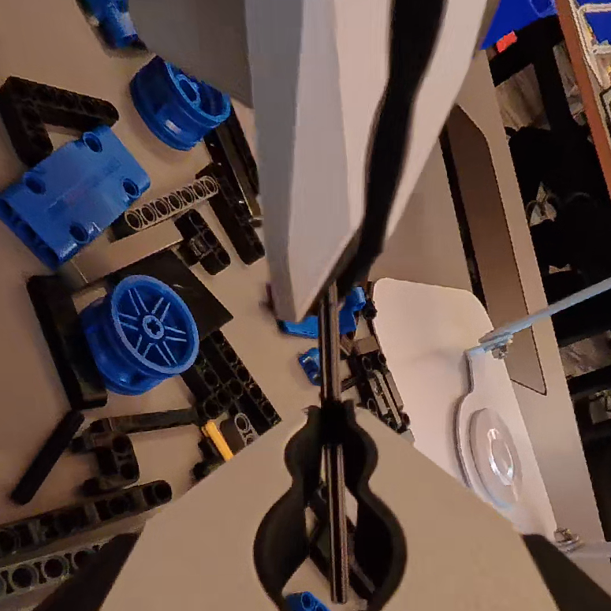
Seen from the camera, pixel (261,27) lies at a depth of 12.2 cm.
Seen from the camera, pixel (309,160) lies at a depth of 12.8 cm.
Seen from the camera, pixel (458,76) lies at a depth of 15.8 cm.
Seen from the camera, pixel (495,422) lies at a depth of 38.3 cm.
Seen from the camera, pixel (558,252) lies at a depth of 232.4 cm.
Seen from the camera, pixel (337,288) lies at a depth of 15.2 cm.
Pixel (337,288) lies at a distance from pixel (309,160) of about 3.3 cm.
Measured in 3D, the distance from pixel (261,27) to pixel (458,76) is 5.5 cm.
